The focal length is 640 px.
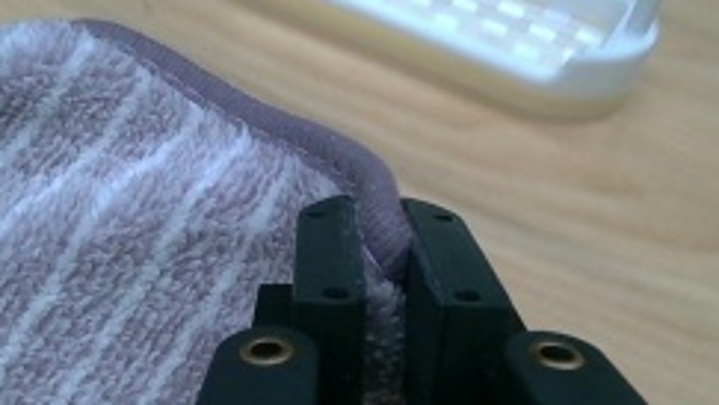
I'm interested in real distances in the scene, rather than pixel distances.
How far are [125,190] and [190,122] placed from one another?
0.069 feet

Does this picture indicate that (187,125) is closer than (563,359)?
No

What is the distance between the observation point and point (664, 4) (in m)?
0.31

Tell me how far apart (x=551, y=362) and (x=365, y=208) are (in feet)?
0.14

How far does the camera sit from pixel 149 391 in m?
0.10

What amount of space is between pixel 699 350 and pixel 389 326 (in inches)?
4.51

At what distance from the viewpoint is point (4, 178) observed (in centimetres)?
12.0

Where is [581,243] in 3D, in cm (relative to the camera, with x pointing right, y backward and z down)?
(6.5, -19.2, 1.2)

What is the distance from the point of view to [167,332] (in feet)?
0.34

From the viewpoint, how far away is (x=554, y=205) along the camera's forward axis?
20.2cm

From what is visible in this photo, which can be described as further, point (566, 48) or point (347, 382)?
point (566, 48)

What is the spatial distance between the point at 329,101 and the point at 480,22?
70 millimetres

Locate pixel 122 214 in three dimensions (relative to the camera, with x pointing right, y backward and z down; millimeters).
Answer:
(-44, -117, 2)

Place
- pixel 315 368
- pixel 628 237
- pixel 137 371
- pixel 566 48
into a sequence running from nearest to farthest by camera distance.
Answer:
1. pixel 315 368
2. pixel 137 371
3. pixel 628 237
4. pixel 566 48

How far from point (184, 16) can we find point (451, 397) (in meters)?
0.22

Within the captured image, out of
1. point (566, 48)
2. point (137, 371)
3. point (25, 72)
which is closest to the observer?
point (137, 371)

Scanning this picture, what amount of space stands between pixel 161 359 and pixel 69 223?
0.03 m

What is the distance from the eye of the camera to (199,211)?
11.7 centimetres

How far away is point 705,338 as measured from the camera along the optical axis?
6.84 inches

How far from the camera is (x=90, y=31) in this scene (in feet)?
0.46

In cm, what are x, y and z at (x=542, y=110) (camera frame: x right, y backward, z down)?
(6.3, -22.9, -3.2)

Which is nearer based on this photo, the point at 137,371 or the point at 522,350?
the point at 522,350

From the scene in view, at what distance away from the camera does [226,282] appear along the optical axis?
0.11 m
